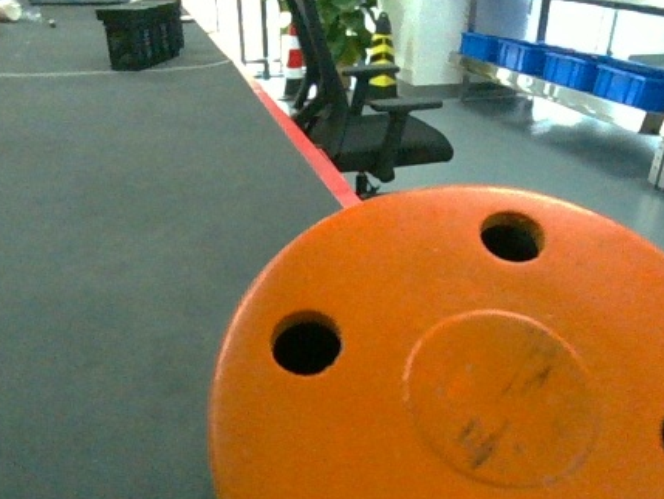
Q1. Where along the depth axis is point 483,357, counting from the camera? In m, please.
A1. 0.074 m

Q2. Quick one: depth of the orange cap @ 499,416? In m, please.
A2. 0.071 m

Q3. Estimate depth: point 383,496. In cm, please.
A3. 6.7 cm

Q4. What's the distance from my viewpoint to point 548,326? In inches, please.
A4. 3.0 in

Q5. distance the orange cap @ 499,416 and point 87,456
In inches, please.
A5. 14.8 in

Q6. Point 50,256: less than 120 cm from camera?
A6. yes

